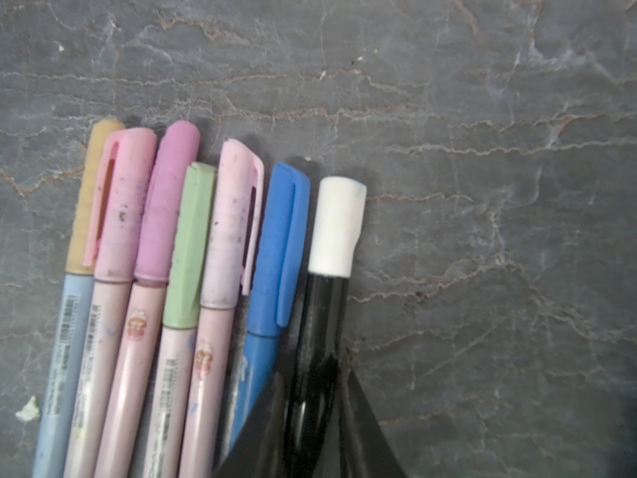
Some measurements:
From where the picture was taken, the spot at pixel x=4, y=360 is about 11 centimetres away.
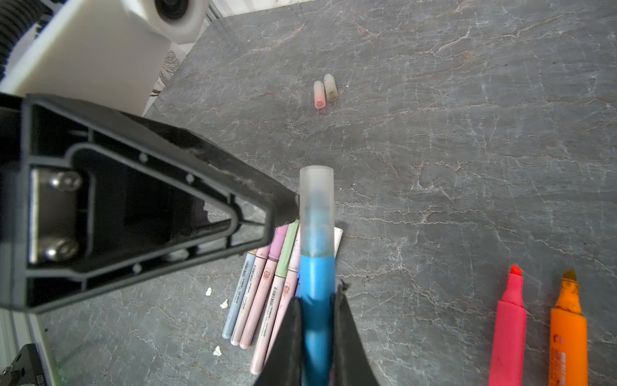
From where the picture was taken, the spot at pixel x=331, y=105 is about 31 centimetres away.
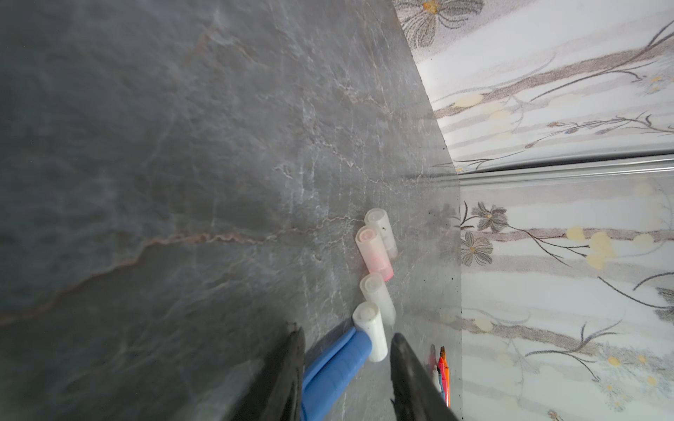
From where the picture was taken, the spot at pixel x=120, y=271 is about 5 centimetres away.
